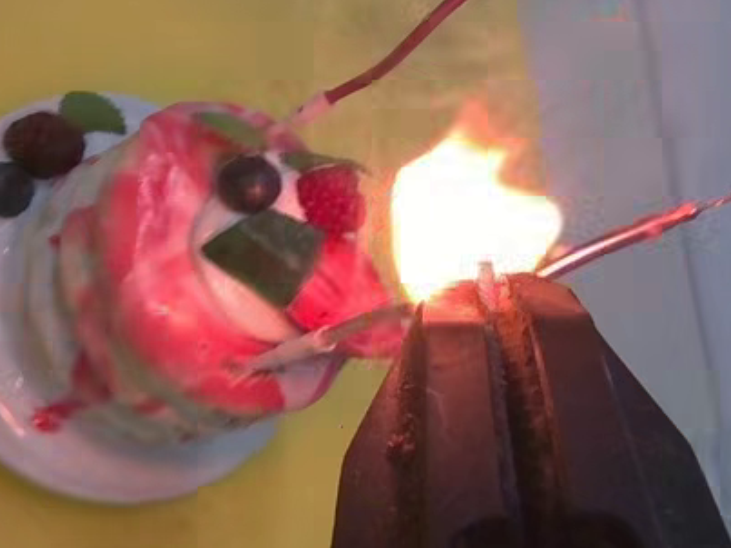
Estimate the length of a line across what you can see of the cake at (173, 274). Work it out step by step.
True size ≈ 8.9 cm
Edges: (19, 317), (362, 223)
Apparent size = sqrt((362 - 19)^2 + (317 - 223)^2) = 356 px
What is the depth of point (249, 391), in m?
0.163
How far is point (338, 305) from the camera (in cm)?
17.0
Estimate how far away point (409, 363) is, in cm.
7.6
